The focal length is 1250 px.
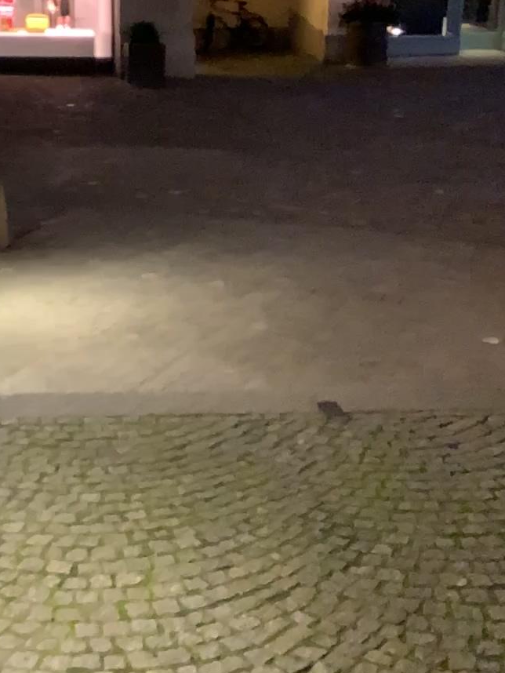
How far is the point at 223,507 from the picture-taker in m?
3.27

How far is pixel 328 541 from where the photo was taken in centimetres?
308

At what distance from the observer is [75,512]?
10.5 feet

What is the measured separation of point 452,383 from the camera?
432 cm

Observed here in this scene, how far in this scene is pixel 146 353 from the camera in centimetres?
447

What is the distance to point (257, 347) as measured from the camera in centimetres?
459
